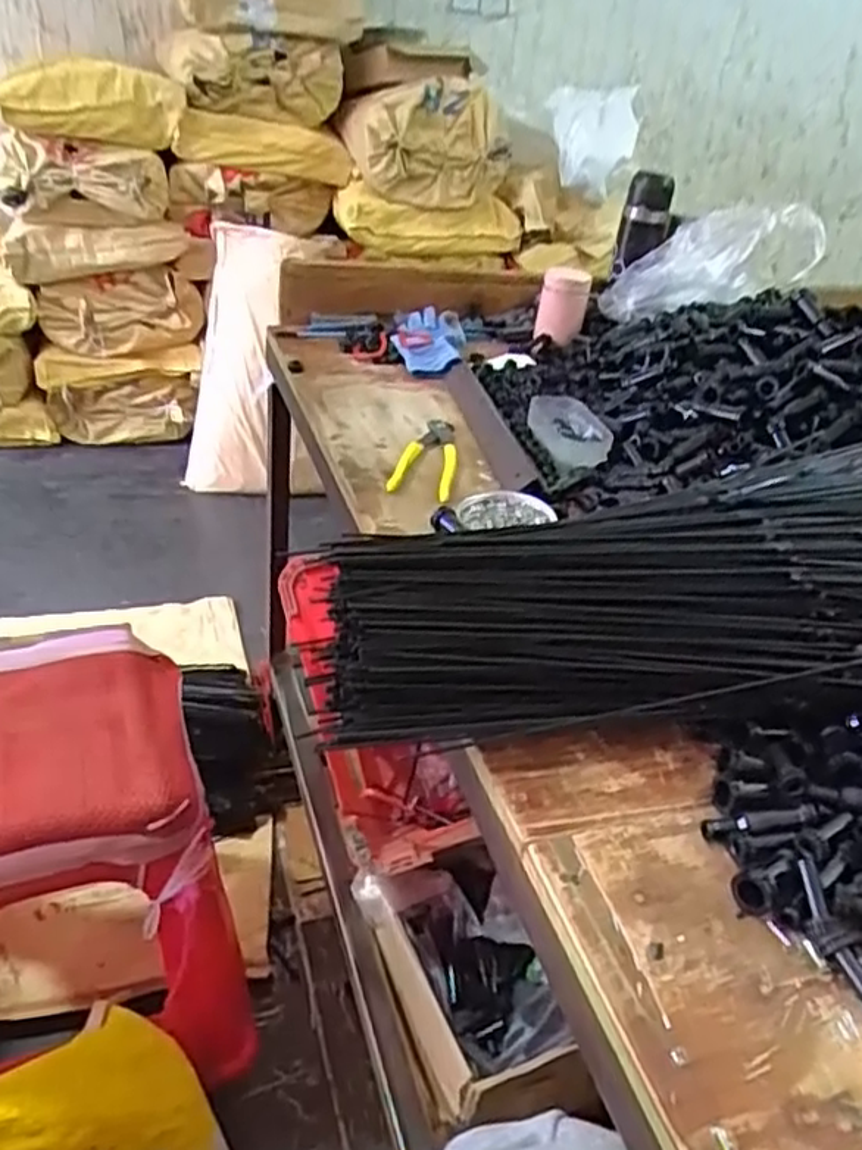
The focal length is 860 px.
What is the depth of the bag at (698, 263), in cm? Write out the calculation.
Edge pixels: (598, 298), (826, 239)
Physical size ≈ 30.7 cm
Size in the image = √((826 - 598)² + (298 - 239)²) = 236 px
Distance = focal length × physical size / size in the image = 860 × 30.7 / 236 = 111.9 cm
